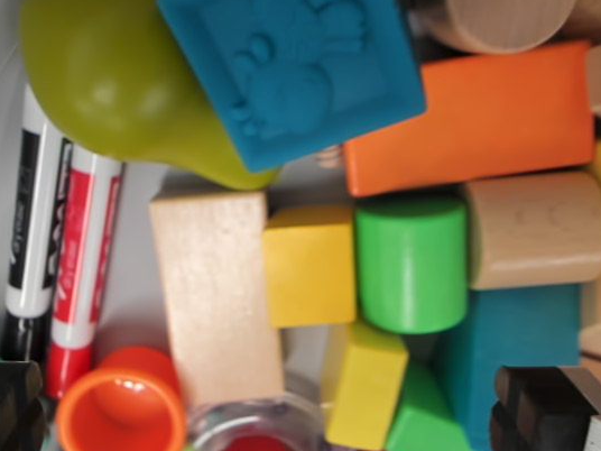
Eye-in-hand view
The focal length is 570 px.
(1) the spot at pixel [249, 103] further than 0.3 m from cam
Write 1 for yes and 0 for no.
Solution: 0
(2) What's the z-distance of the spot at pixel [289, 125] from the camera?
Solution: around 15.9 cm
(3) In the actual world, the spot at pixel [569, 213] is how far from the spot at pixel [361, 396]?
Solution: around 10.0 cm
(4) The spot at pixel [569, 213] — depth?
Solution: around 20.3 cm
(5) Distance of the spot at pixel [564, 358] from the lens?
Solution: around 22.8 cm
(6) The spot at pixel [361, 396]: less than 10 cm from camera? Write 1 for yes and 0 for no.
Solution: 0
